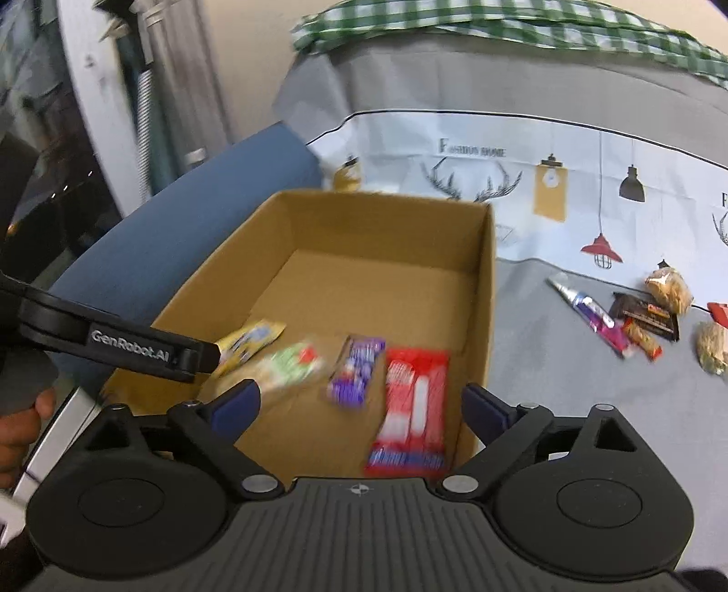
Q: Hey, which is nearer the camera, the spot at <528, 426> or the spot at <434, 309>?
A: the spot at <528, 426>
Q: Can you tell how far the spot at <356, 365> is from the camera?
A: ~33.3 centimetres
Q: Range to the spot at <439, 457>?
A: ~24.6 centimetres
